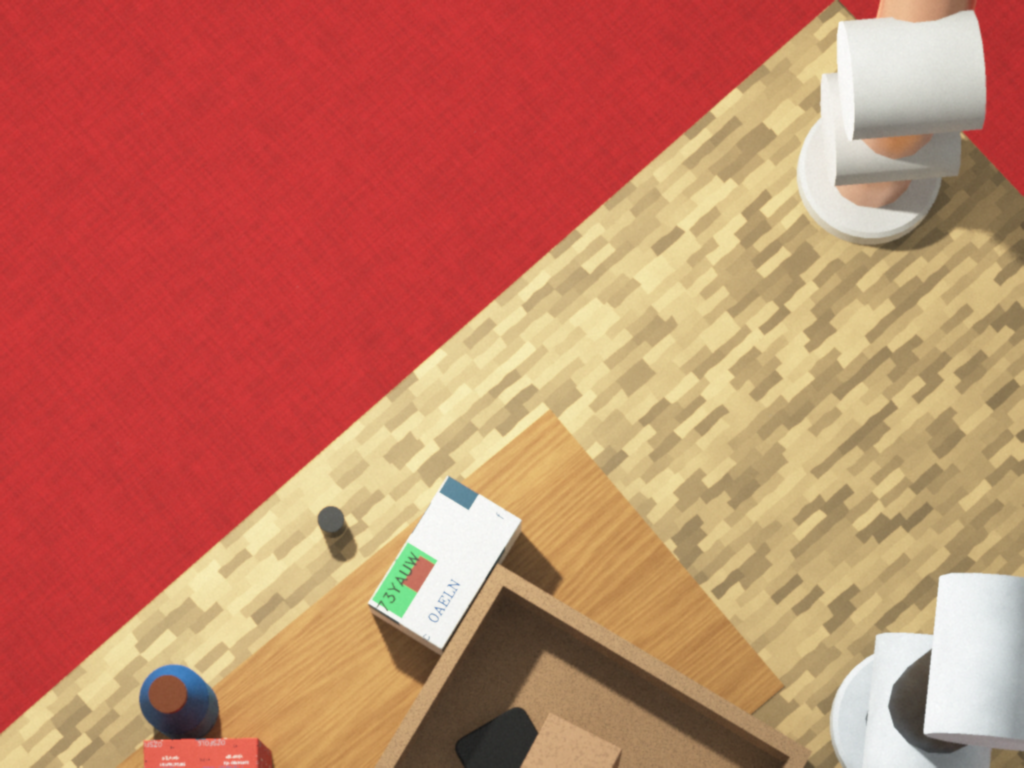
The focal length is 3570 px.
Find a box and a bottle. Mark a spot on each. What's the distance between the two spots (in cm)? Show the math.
Box: at (445, 565), depth ~ 294.2 cm
Bottle: at (178, 702), depth ~ 283.1 cm
Gap in the image plane ~ 23.4 cm
Depth gap = 294.2 - 283.1 = 11.1 cm
Straight-line distance = sqrt(gap in the image plane**2 + depth gap**2) = sqrt(23.4**2 + 11.1**2) = 25.9 cm
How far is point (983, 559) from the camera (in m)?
3.02
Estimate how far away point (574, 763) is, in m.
2.92
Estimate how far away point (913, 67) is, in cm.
268.9
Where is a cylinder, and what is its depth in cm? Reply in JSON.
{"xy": [331, 521], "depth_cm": 298.3}
